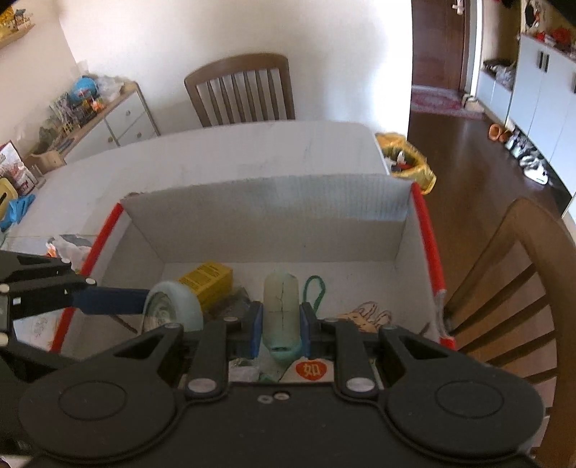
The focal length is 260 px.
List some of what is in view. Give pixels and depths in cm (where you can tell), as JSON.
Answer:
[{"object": "green cord", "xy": [315, 292]}, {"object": "cartoon rabbit", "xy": [364, 313], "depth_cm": 20.8}, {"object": "plastic bag", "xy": [68, 245], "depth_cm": 29.8}, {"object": "yellow packet", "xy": [207, 281], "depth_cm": 24.0}, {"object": "table", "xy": [258, 150], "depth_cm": 43.6}, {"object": "yellow bag", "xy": [409, 157], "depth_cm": 107.8}]

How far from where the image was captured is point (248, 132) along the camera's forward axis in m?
0.480

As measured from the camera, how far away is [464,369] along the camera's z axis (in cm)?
5.3

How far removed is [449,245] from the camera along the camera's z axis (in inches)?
44.46

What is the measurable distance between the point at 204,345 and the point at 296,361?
133mm

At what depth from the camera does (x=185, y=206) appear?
23.7 centimetres

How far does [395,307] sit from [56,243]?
45.6 centimetres

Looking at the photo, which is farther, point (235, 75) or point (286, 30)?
point (235, 75)

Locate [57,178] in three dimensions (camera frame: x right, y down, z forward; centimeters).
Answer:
(-73.1, -21.8, 62.6)

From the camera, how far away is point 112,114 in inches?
35.87

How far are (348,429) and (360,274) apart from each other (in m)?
0.227

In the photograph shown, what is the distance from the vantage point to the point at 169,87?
106.2cm

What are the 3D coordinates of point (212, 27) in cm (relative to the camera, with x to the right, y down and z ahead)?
(-29.0, -91.6, 81.9)

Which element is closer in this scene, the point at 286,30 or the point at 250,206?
the point at 250,206

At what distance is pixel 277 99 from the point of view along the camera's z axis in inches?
40.31

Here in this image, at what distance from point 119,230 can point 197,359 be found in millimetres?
222

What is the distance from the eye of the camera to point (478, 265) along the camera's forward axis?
0.397 metres

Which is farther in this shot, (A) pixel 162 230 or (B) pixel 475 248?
(B) pixel 475 248
